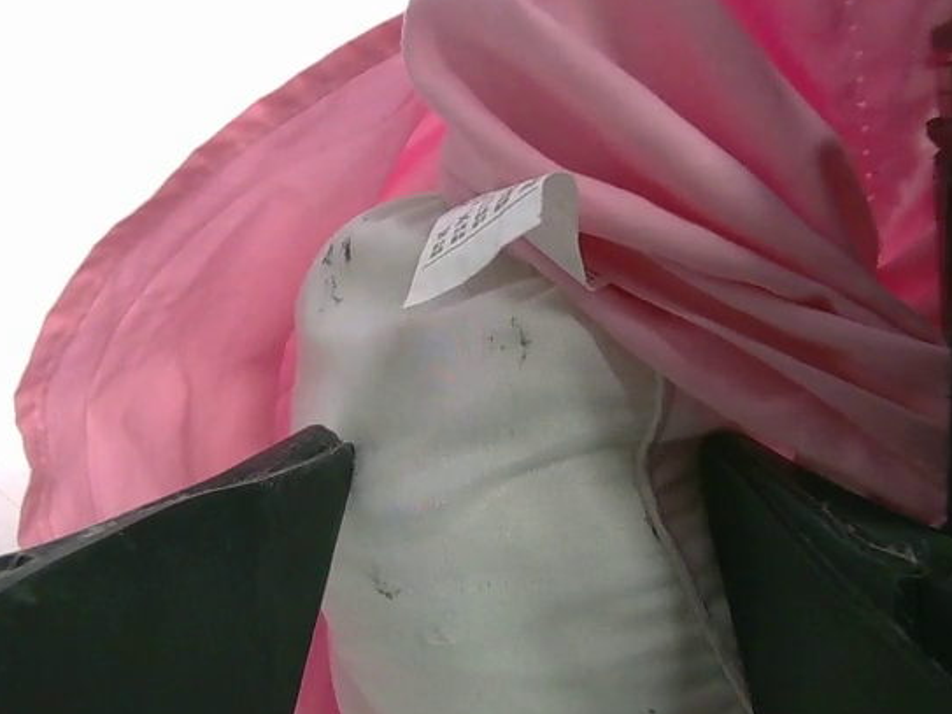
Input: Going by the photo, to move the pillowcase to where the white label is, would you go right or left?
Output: left
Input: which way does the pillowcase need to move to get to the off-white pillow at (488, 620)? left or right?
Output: left
